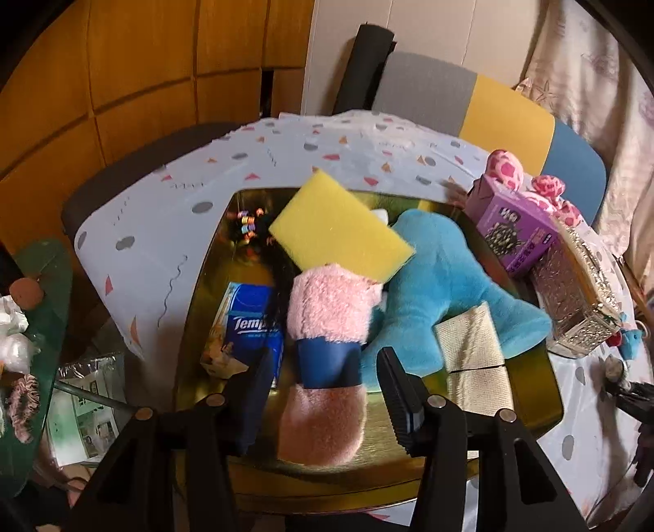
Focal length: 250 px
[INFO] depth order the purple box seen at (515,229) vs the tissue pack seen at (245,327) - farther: the purple box
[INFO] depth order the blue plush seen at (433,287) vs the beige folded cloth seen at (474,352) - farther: the blue plush
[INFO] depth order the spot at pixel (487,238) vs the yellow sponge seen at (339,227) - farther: the spot at pixel (487,238)
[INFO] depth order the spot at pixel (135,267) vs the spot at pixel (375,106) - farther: the spot at pixel (375,106)
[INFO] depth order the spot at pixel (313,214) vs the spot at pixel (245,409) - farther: the spot at pixel (313,214)
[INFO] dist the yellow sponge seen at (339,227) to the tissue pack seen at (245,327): 0.09 m
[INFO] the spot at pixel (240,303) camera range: 0.17 m
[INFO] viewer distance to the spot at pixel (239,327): 0.16 m
